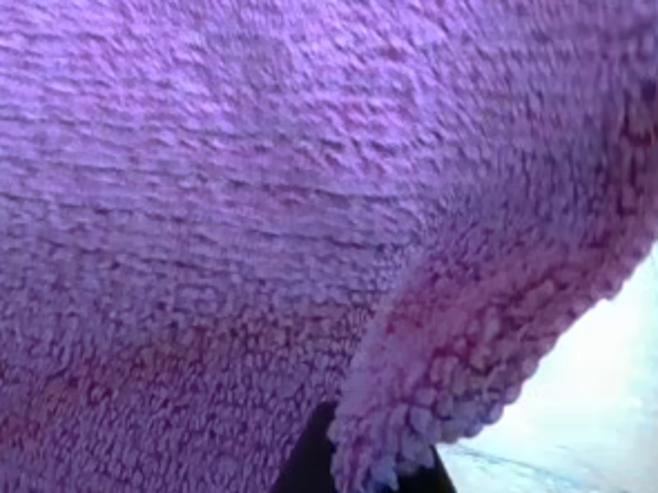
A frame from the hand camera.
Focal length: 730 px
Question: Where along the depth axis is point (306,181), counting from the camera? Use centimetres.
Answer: 11.6 centimetres or so.

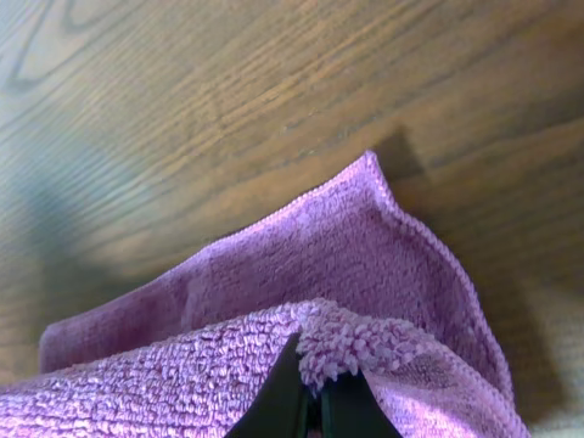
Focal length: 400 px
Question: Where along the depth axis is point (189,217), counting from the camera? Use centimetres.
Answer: 21.9 centimetres or so.

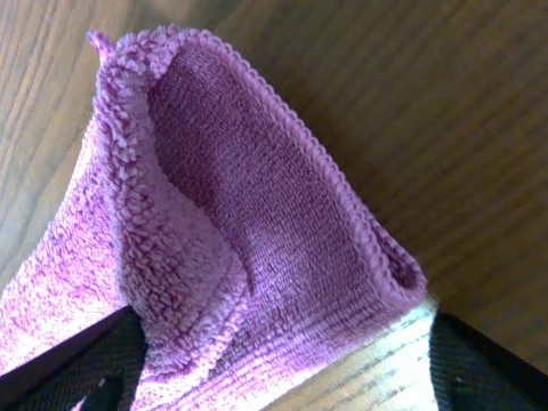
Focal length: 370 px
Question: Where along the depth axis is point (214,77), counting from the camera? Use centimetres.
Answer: 8.6 centimetres or so.

